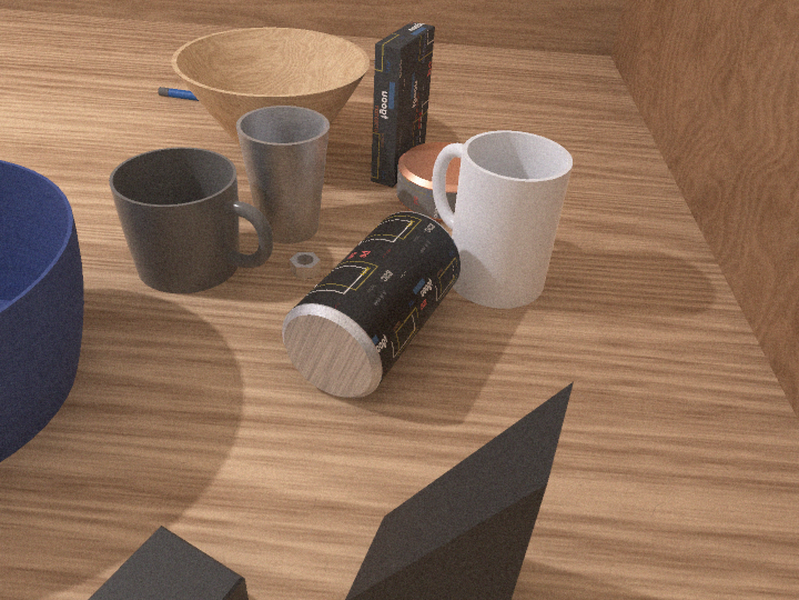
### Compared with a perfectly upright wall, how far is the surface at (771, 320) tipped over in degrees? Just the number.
0

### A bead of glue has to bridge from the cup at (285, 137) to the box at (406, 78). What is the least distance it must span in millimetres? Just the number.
69

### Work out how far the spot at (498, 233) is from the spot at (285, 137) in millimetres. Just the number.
193

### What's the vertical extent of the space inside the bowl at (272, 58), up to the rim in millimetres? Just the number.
86

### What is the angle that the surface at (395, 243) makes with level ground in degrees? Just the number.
3

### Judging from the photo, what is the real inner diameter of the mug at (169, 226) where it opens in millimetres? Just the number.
78

